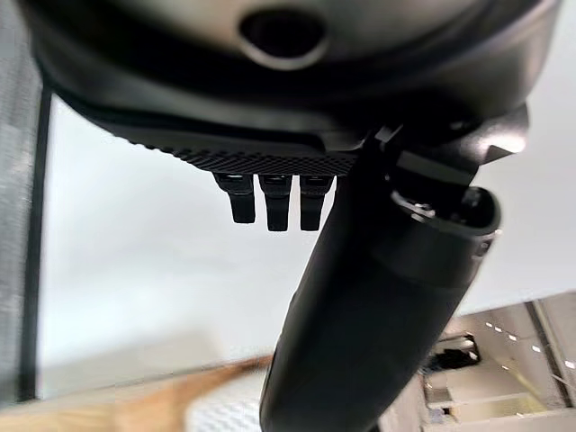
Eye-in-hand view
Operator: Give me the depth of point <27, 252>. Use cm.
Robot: Around 55.7 cm.
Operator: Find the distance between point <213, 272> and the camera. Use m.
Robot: Roughly 0.441 m from the viewpoint.
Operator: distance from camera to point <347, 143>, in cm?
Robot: 6.6 cm or so.
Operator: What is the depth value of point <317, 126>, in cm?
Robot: Close to 6.2 cm.
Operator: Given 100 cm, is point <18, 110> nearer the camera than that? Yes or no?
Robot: Yes.
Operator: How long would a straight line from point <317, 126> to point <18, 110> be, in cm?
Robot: Close to 89.0 cm.
